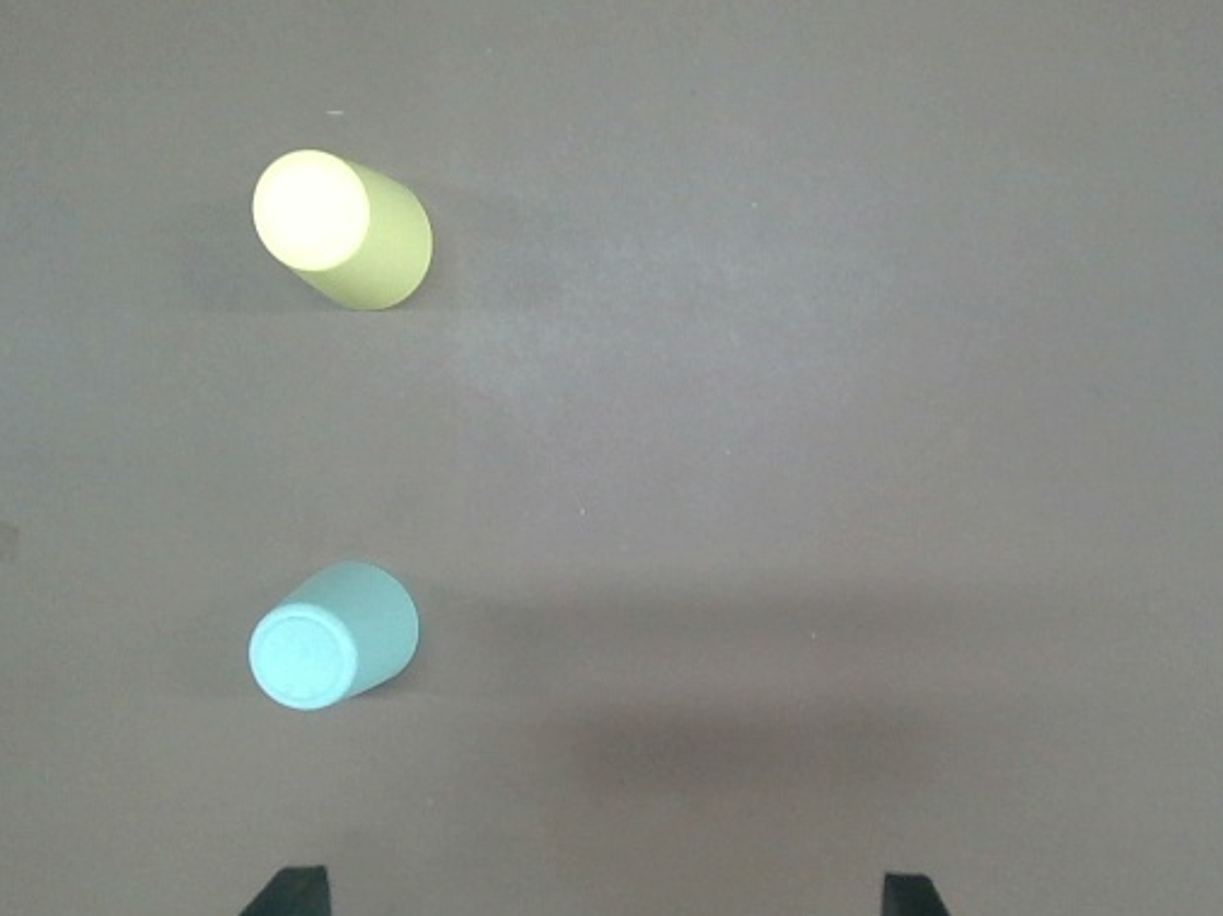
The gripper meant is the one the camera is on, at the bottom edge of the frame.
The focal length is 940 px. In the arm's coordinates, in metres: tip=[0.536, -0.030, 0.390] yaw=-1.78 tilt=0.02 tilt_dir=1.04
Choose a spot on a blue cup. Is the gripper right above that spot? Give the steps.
Blue cup: at (342, 634)
Spot straight below the gripper: (664, 582)
Error right in the image ≈ -0.164 m
Error up in the image ≈ -0.013 m
Image right, in the arm's axes = (cos(yaw), sin(yaw)) = (cos(-1.78), sin(-1.78)) = (-0.208, -0.978)
Image up, in the arm's axes = (-sin(yaw), cos(yaw)) = (0.978, -0.208)
Move = error right × image right + error up × image up = -0.164 × (-0.208, -0.978) + (-0.013) × (0.978, -0.208) = (0.021, 0.163) m
Goal = tip + move = (0.536, -0.030) + (0.021, 0.163) = (0.557, 0.133) m
Length of the move = √(0.021² + 0.163²) = 0.164 m
Lined up (within 0.02 m)? 0.164 ≥ 0.02, so no
